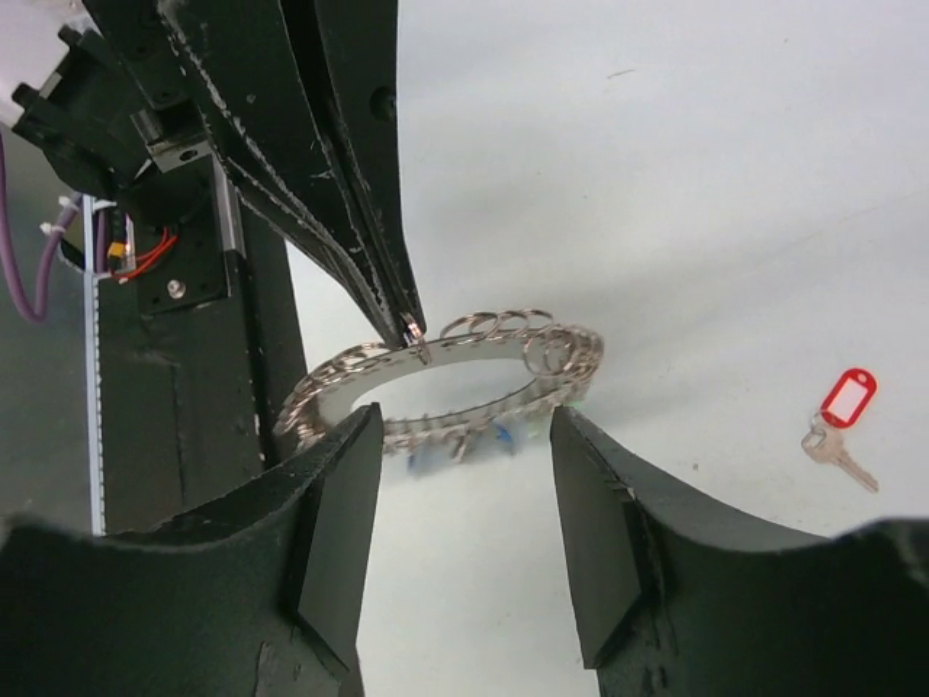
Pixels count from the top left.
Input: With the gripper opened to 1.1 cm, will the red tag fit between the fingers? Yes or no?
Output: No.
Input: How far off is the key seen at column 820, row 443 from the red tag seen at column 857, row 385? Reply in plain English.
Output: The distance of the red tag seen at column 857, row 385 from the key seen at column 820, row 443 is about 5.1 cm.
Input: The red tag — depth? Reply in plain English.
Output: Looking through the camera, the red tag is about 39.4 cm away.
